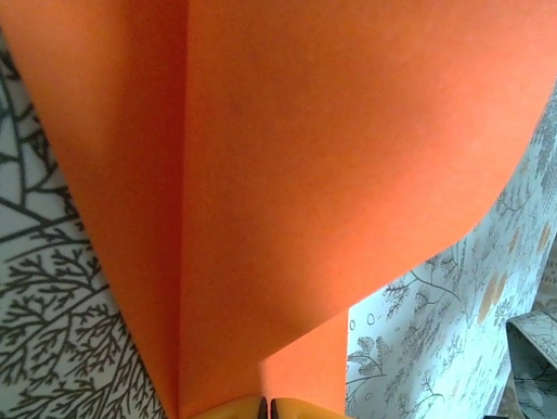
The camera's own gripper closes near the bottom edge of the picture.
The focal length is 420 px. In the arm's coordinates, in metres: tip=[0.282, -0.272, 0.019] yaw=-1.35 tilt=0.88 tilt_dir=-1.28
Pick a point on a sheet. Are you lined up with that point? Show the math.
Sheet: pixel (322, 163)
Going straight down, the gripper lands at: (251, 405)
Gap right in the image: about -0.002 m
Gap up in the image: about 0.057 m
Image right, in the arm's axes = (cos(yaw), sin(yaw)) = (cos(-1.35), sin(-1.35)) = (0.219, -0.976)
Image up, in the arm's axes = (-sin(yaw), cos(yaw)) = (0.976, 0.219)
Move = gap right * image right + gap up * image up = -0.002 * (0.219, -0.976) + 0.057 * (0.976, 0.219) = (0.055, 0.014) m
Goal = tip + move = (0.282, -0.272) + (0.055, 0.014) = (0.337, -0.258) m
Length of the move = sqrt(0.055^2 + 0.014^2) = 0.057 m
Lined up (within 0.02 m)? 0.057 >= 0.02, so no
